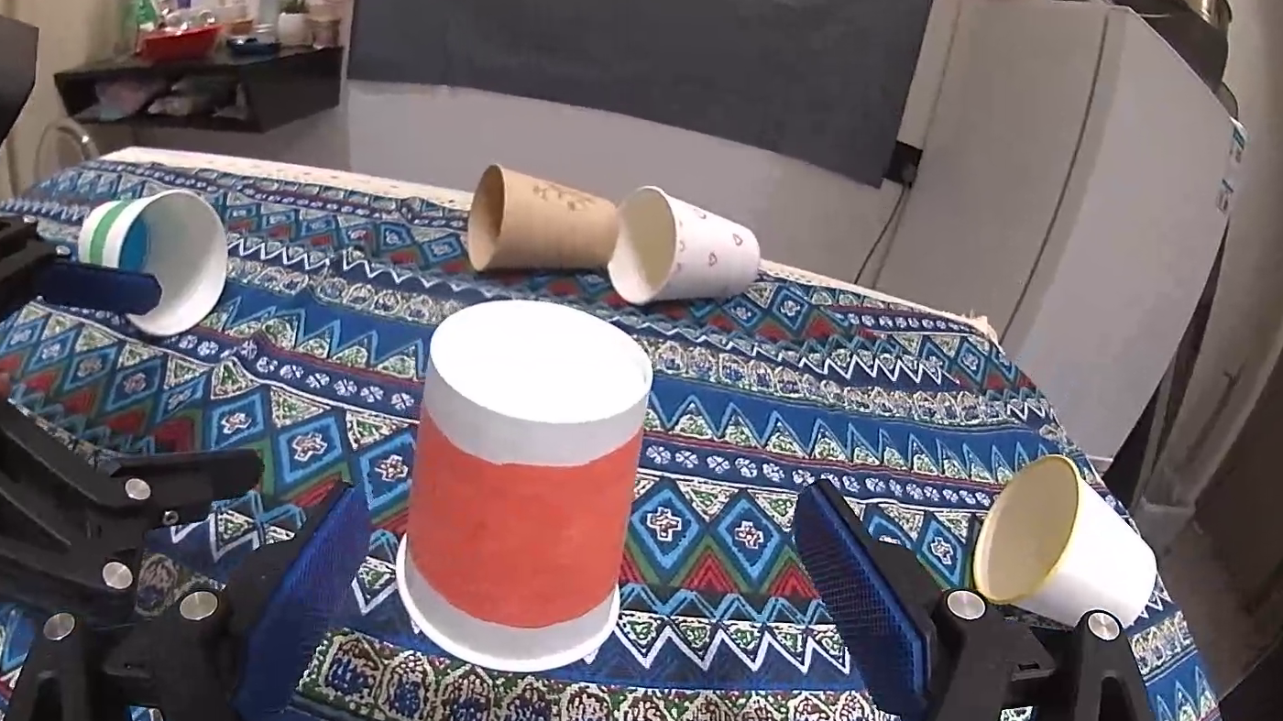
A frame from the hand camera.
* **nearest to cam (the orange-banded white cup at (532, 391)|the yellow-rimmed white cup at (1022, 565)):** orange-banded white cup
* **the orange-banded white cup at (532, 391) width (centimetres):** 5
